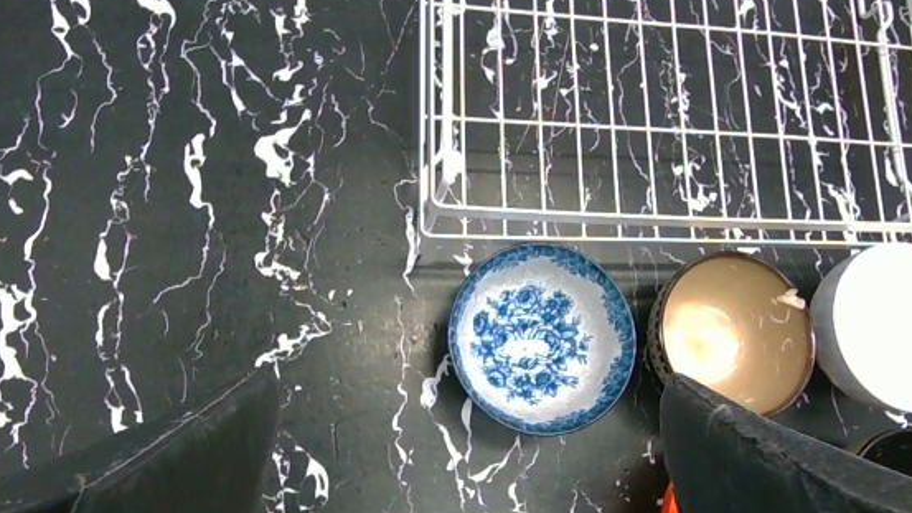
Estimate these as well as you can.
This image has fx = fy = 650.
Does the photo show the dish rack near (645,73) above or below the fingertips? above
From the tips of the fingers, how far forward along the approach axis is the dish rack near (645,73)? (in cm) 38.4 centimetres
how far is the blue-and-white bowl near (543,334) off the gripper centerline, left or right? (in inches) right 1.9 inches
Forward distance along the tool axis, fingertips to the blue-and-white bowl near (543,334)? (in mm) 185 millimetres
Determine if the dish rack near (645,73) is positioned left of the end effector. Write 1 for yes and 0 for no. 0
